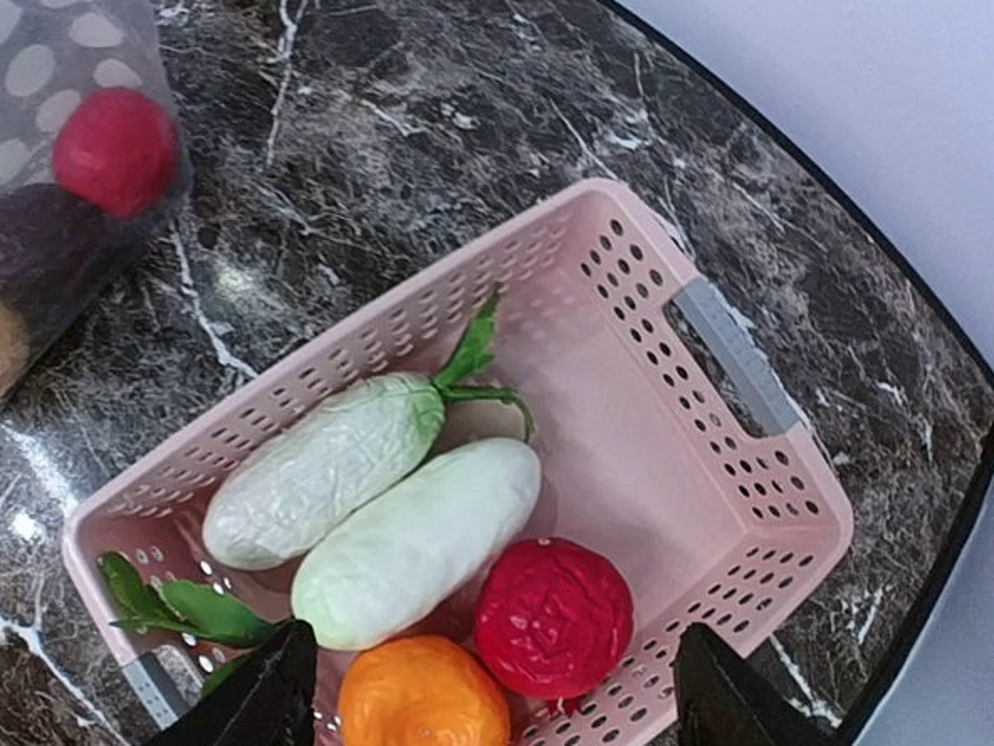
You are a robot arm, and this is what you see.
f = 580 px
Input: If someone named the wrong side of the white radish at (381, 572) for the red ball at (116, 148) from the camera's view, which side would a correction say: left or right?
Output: Left.
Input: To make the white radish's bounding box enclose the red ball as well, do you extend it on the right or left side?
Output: Left.
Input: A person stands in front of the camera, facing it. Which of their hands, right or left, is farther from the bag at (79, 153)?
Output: Left.
